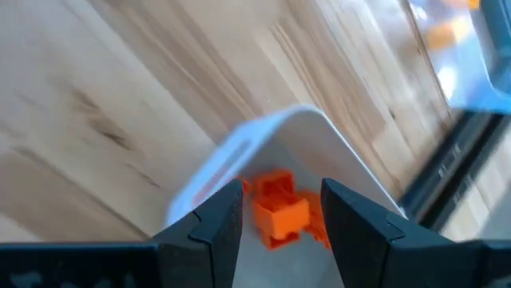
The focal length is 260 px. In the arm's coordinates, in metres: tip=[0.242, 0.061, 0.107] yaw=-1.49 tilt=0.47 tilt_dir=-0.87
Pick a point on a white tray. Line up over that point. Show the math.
White tray: at (263, 137)
Spot straight below the gripper: (223, 157)
Error right in the image ≈ 0.009 m
Error up in the image ≈ 0.019 m
Image right, in the arm's axes = (cos(yaw), sin(yaw)) = (cos(-1.49), sin(-1.49)) = (0.081, -0.997)
Image up, in the arm's axes = (-sin(yaw), cos(yaw)) = (0.997, 0.081)
Move = error right × image right + error up × image up = 0.009 × (0.081, -0.997) + 0.019 × (0.997, 0.081) = (0.020, -0.007) m
Target = tip + move = (0.242, 0.061) + (0.020, -0.007) = (0.262, 0.054) m
Length of the move = √(0.020² + (-0.007)²) = 0.021 m
Lined up before the move (within 0.02 m)? 0.021 ≥ 0.02, so no
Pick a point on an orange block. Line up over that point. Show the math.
Orange block: at (279, 212)
Spot straight below the gripper: (223, 157)
Error right in the image ≈ 0.032 m
Error up in the image ≈ -0.037 m
Image right, in the arm's axes = (cos(yaw), sin(yaw)) = (cos(-1.49), sin(-1.49)) = (0.081, -0.997)
Image up, in the arm's axes = (-sin(yaw), cos(yaw)) = (0.997, 0.081)
Move = error right × image right + error up × image up = 0.032 × (0.081, -0.997) + (-0.037) × (0.997, 0.081) = (-0.034, -0.035) m
Target = tip + move = (0.242, 0.061) + (-0.034, -0.035) = (0.208, 0.026) m
Length of the move = √((-0.034)² + (-0.035)²) = 0.049 m
Lined up before the move (within 0.02 m)? 0.049 ≥ 0.02, so no
